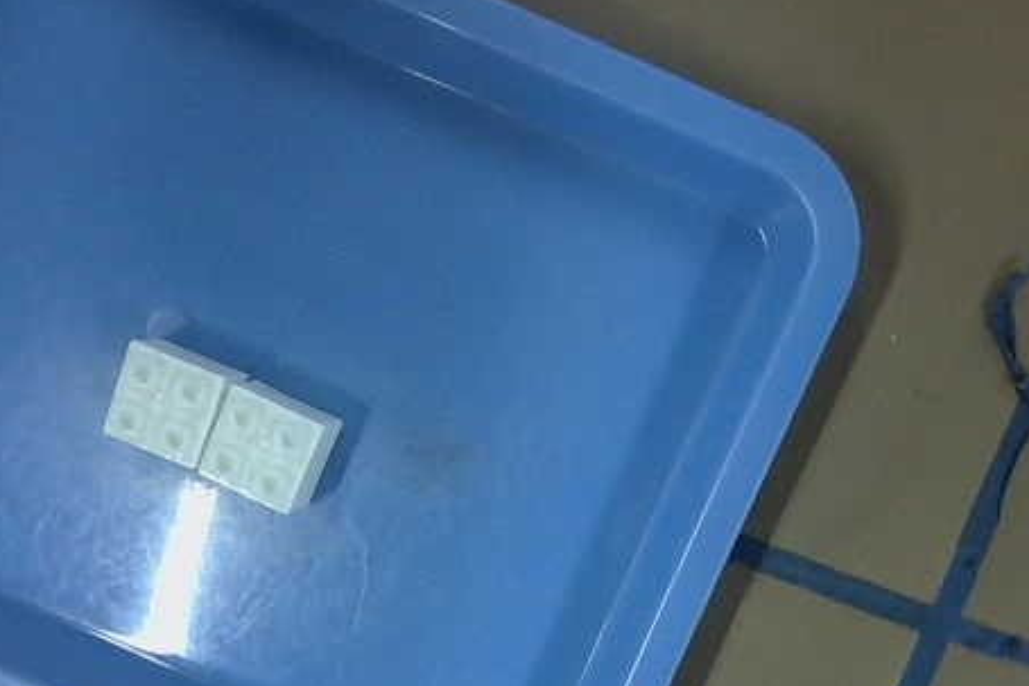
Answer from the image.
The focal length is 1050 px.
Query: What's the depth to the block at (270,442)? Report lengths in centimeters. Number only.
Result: 33.4
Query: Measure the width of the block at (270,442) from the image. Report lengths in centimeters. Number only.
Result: 3.5
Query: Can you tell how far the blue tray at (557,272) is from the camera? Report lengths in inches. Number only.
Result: 13.4
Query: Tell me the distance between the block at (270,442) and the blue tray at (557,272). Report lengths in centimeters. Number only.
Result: 10.6
